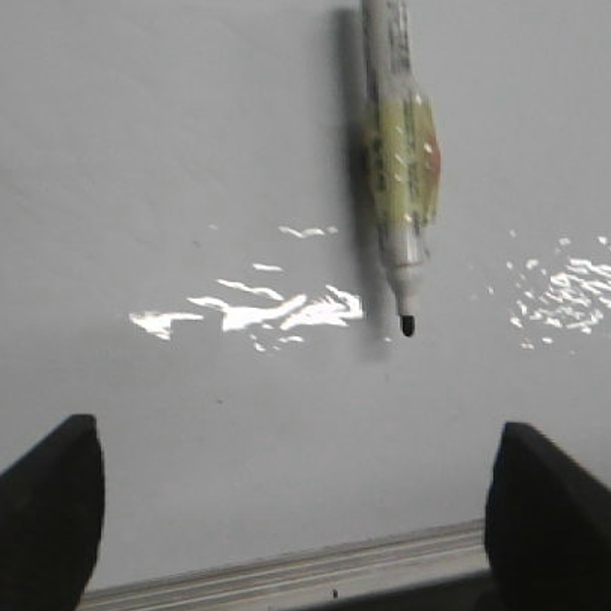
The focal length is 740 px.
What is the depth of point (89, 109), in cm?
24.4
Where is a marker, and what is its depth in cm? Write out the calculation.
Location: (400, 130)
Endpoints: (366, 151), (437, 142)
Apparent size = sqrt((437 - 366)^2 + (151 - 142)^2) = 72 px
Physical size: about 2.5 cm
Depth = focal length * physical size / apparent size = 740 * 2.5 / 72 = 25.7 cm
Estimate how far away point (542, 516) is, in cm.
9.6
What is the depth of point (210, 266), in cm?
25.3
